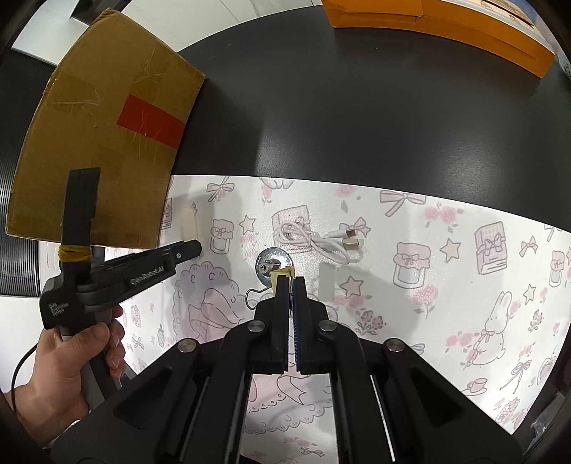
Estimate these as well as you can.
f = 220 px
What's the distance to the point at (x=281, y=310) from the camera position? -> The camera is 4 inches from the point at (x=281, y=310).
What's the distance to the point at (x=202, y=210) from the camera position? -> The camera is 10 inches from the point at (x=202, y=210).
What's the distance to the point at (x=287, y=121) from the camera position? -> The camera is 8 inches from the point at (x=287, y=121).
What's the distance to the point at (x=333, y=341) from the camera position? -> The camera is 3 inches from the point at (x=333, y=341).
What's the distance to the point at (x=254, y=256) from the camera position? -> The camera is 8 inches from the point at (x=254, y=256).
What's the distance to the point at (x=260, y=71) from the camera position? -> The camera is 10 inches from the point at (x=260, y=71).
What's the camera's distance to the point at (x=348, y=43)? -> The depth is 8 inches.
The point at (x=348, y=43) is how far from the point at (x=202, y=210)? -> About 11 inches, straight-line.
